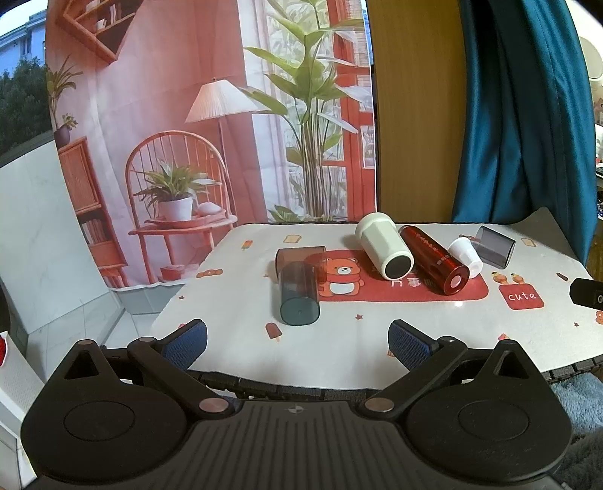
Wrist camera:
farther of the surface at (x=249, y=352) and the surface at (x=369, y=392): the surface at (x=249, y=352)
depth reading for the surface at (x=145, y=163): 863 mm
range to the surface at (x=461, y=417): 49 mm
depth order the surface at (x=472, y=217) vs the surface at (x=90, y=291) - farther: the surface at (x=90, y=291)
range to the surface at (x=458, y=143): 629 mm
